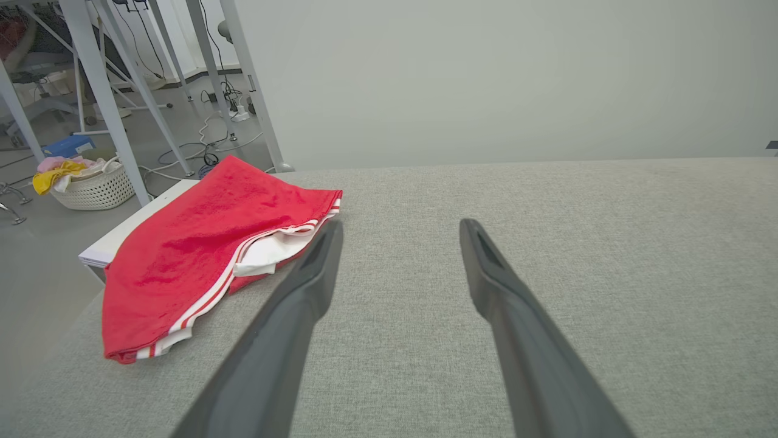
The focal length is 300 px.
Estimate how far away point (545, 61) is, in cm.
54.9
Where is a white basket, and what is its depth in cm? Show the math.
Location: (101, 190)
Endpoints: (85, 178), (102, 209)
Size in pixels = sqrt((102 - 85)**2 + (209 - 178)**2) = 35 px
Real size ~ 12.4 cm
Distance = focal length * real size / size in pixels = 300 * 12.4 / 35 = 106.3 cm
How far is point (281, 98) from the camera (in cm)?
63.9
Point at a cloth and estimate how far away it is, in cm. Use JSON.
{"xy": [168, 271], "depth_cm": 26.4}
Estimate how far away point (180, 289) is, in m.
0.26
